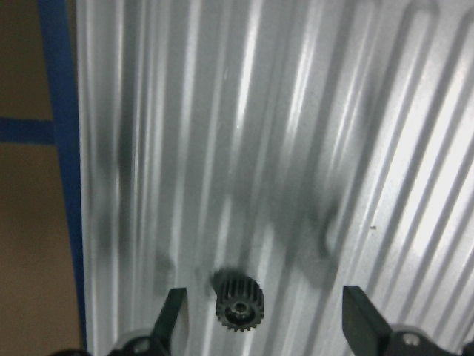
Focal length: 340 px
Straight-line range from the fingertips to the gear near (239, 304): 0.5 inches.
